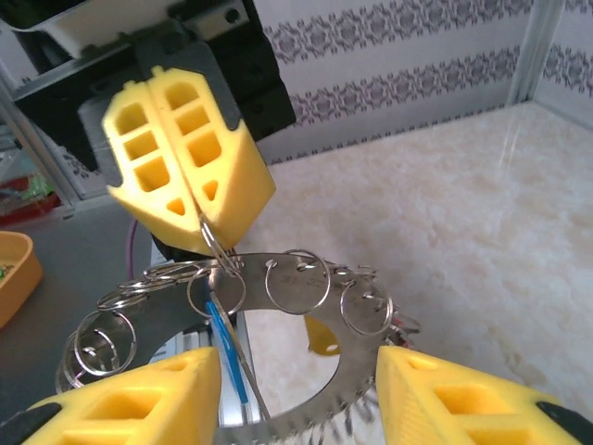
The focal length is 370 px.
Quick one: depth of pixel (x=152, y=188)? 123 mm
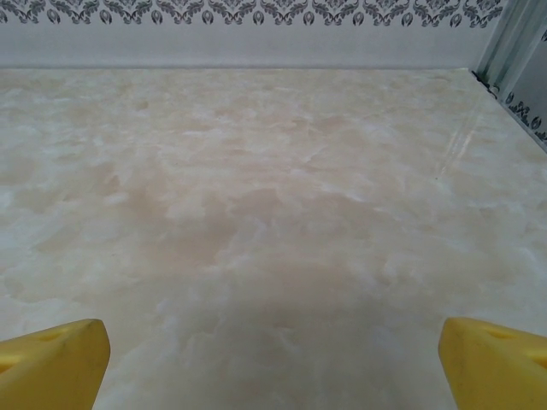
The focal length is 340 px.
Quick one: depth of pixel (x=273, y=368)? 167 mm
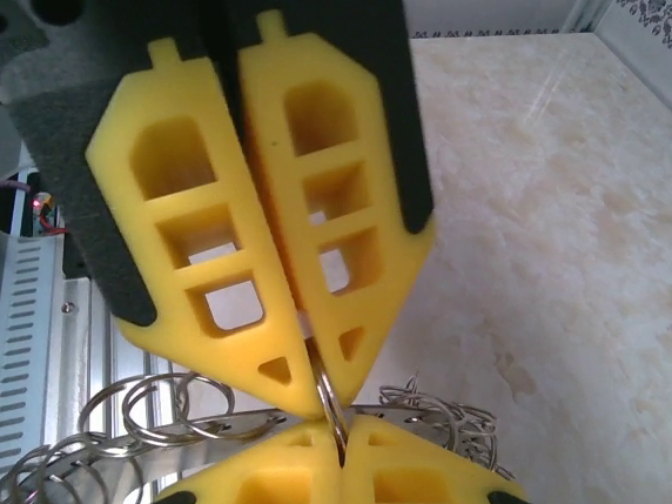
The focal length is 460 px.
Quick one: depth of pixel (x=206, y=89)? 64 mm
